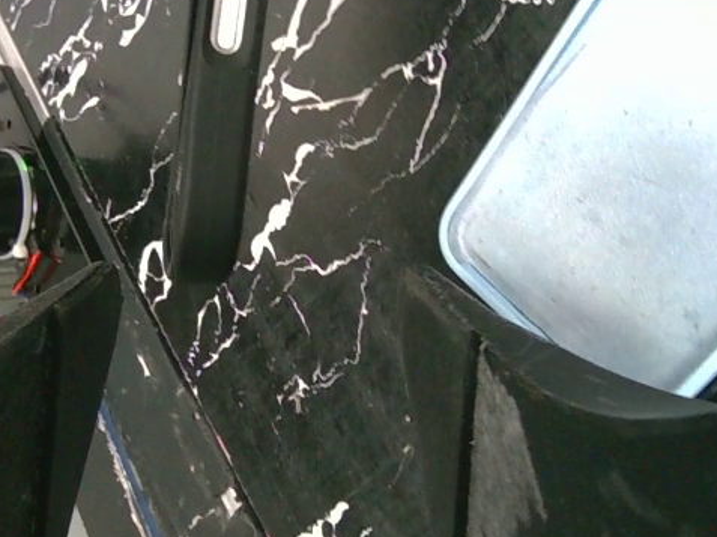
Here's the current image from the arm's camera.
is it lined up with the pale blue cover at pixel (689,164) within 50 millimetres or not
Write 1 for yes and 0 for no.
0
How far forward until the jaws are level with the pale blue cover at pixel (689,164)? Measure in mm. A rough figure will do. Leave out the unit.
21
